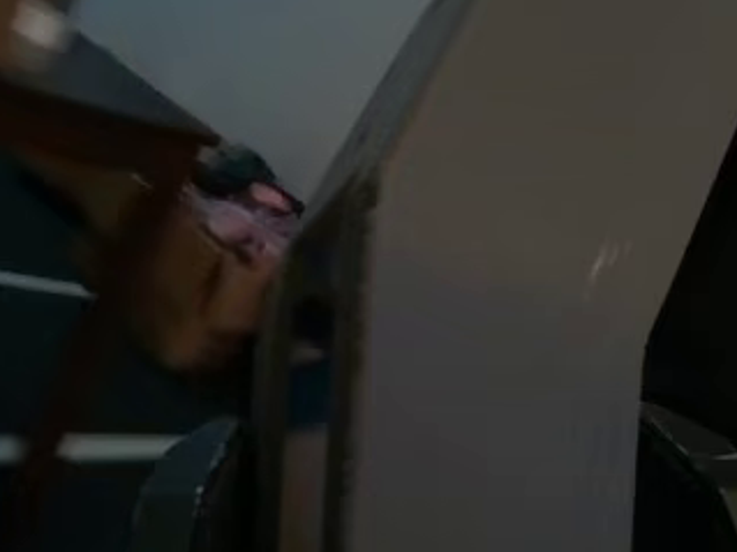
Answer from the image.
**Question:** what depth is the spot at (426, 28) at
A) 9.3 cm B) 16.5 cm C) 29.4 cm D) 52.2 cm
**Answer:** A

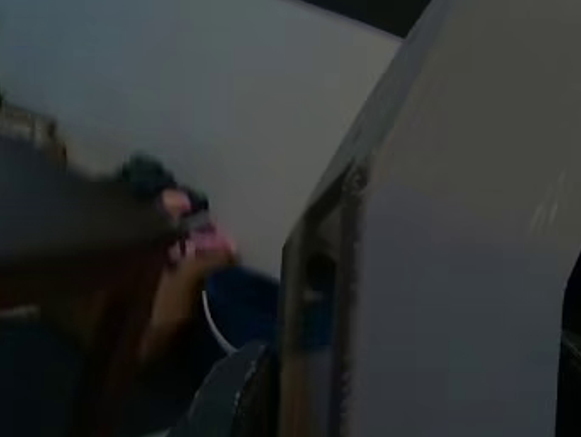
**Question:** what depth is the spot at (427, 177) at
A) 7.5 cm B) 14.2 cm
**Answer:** A

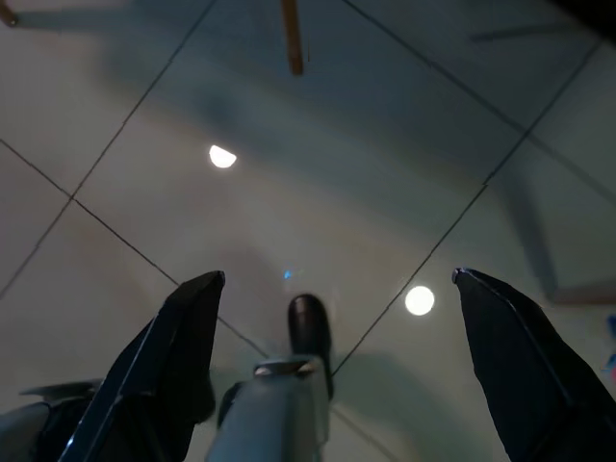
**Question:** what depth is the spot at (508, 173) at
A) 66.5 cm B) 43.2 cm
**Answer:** A

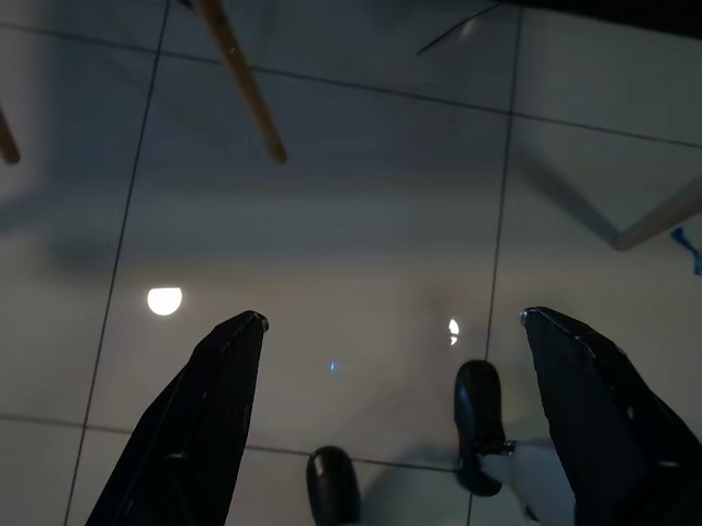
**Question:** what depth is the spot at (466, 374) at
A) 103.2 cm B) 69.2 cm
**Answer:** B

